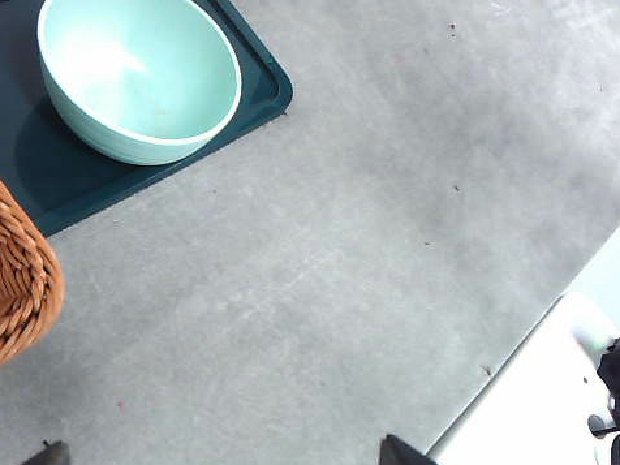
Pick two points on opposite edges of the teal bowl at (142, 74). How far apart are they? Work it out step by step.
True size ≈ 11.7 cm
Edge pixels: (44, 83), (241, 83)
Size in the image = 241 − 44 = 197 px
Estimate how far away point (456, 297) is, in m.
0.459
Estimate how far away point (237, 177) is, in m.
0.416
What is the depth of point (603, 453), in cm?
45.9
